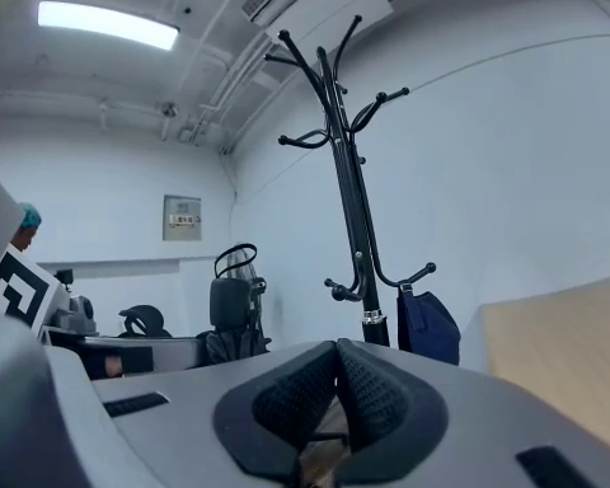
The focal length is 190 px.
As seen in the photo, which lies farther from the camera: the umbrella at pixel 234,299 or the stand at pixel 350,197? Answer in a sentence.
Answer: It's the stand.
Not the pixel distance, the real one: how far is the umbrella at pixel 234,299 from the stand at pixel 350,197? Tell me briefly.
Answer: Approximately 29.6 cm.
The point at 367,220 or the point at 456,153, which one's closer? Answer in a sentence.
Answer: That would be the point at 367,220.
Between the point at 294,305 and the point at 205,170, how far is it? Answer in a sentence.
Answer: That's roughly 221.8 cm.
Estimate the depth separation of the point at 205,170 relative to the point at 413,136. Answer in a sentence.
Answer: It's 148.9 cm deeper.
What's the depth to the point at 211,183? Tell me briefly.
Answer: 262.0 cm from the camera.
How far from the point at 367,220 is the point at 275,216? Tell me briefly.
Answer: About 181.0 cm.
